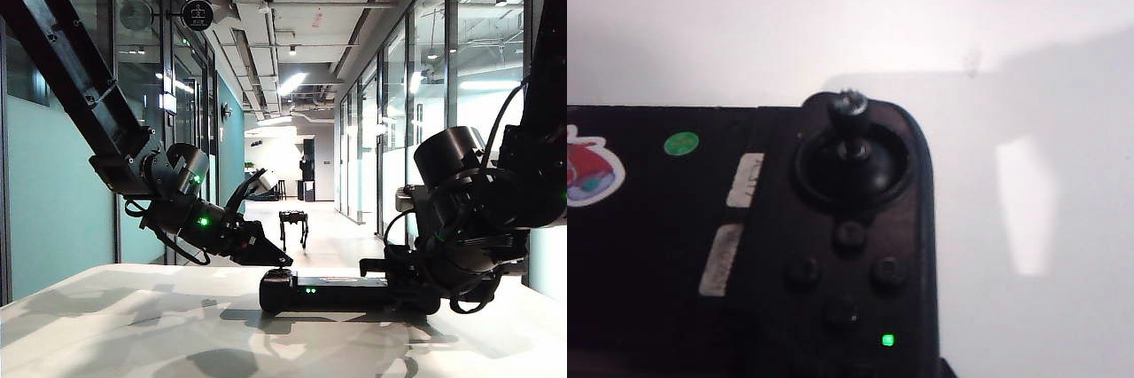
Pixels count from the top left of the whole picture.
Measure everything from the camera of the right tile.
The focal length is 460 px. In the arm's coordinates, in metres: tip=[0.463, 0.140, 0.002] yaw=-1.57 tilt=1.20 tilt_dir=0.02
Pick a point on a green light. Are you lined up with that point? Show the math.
Green light: pixel (886, 339)
Spot straight below the gripper: (838, 364)
Gap right in the image ≈ 0.011 m
Gap up in the image ≈ -0.001 m
Image right, in the arm's axes = (cos(yaw), sin(yaw)) = (cos(-1.57), sin(-1.57)) = (0.001, -1.000)
Image up, in the arm's axes = (-sin(yaw), cos(yaw)) = (1.000, 0.001)
Move = gap right · image right + gap up · image up = 0.011 · (0.001, -1.000) + (-0.001) · (1.000, 0.001) = (-0.001, -0.011) m
New position = tip + move = (0.463, 0.140) + (-0.001, -0.011) = (0.462, 0.129) m
Distance to move = √((-0.001)² + (-0.011)²) = 0.011 m
Lined up (within 0.02 m)? 0.011 < 0.02, so yes
